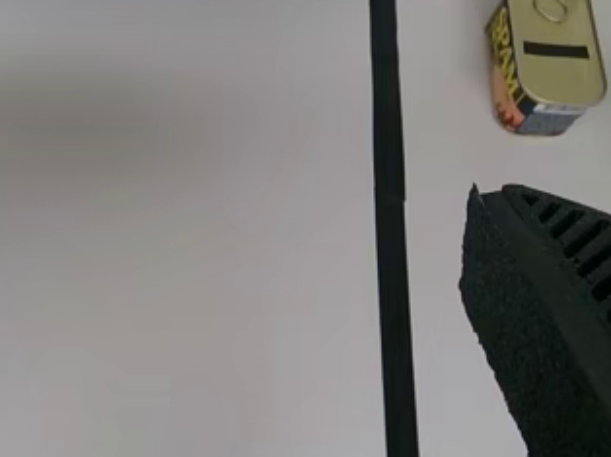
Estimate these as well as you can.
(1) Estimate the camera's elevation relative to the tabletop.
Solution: 433 millimeters
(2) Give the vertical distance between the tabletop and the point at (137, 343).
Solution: 0 millimeters
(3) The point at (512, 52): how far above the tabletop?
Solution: 40 millimeters
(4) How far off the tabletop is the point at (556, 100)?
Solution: 46 millimeters
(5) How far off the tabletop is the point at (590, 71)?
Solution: 46 millimeters
